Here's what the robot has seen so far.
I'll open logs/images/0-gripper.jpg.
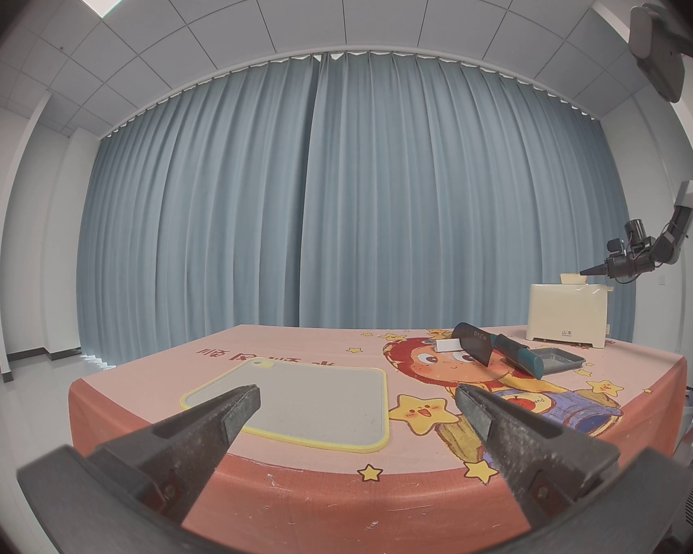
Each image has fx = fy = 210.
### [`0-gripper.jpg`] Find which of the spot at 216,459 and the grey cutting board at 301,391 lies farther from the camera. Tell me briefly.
It would be the grey cutting board at 301,391.

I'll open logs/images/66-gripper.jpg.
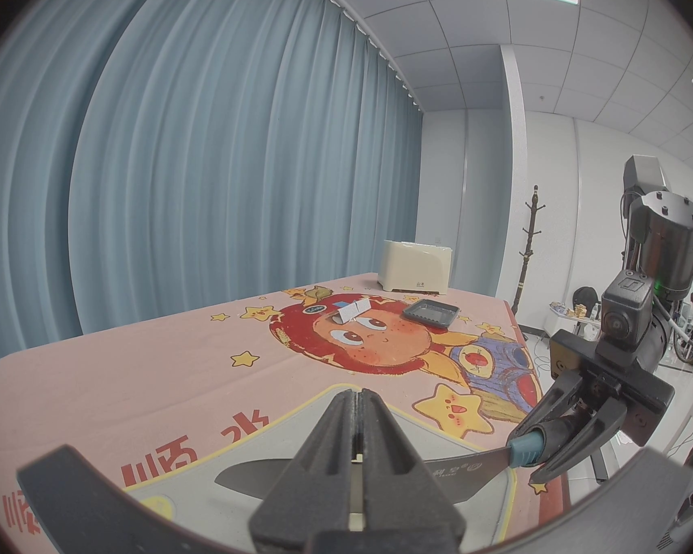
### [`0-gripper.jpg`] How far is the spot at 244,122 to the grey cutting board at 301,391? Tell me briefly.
They're about 6.0 ft apart.

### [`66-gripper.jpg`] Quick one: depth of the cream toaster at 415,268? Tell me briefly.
2.1 ft or so.

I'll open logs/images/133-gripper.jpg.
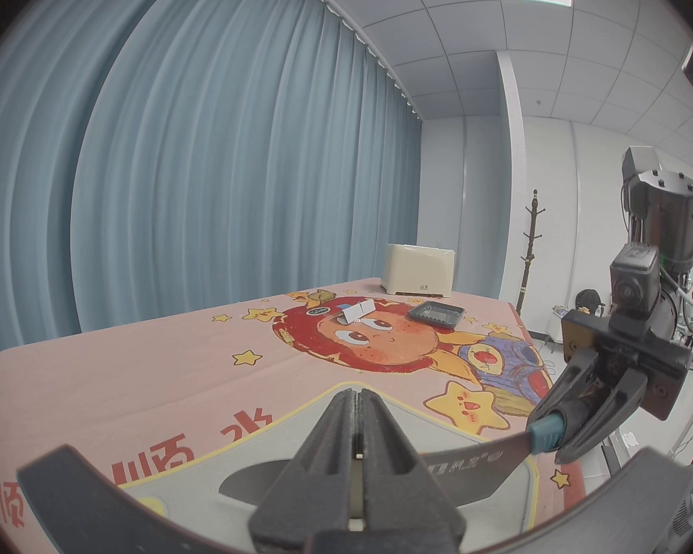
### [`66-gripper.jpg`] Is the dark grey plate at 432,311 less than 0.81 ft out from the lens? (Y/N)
N

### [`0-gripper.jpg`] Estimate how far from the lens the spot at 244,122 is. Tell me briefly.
Looks like 4.2 ft.

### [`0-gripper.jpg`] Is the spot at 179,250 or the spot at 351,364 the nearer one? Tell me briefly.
That's the spot at 351,364.

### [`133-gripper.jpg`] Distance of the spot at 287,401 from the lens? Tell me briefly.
It's 0.6 ft away.

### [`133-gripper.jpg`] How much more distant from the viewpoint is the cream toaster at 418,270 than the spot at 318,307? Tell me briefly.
The cream toaster at 418,270 is 0.5 ft farther back.

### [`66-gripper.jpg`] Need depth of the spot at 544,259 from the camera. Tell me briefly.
Around 6.2 ft.

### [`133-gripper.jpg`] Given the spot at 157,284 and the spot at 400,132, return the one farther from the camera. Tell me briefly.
The spot at 400,132, by depth.

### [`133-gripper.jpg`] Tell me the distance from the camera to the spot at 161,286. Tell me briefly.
It's 2.2 ft away.

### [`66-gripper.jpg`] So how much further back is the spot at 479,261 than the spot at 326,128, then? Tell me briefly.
Looks like 3.9 ft.

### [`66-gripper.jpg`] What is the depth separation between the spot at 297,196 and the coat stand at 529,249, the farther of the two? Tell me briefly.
Depth difference is 2.7 ft.

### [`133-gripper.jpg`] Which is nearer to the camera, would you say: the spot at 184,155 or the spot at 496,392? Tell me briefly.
The spot at 496,392 is closer to the camera.

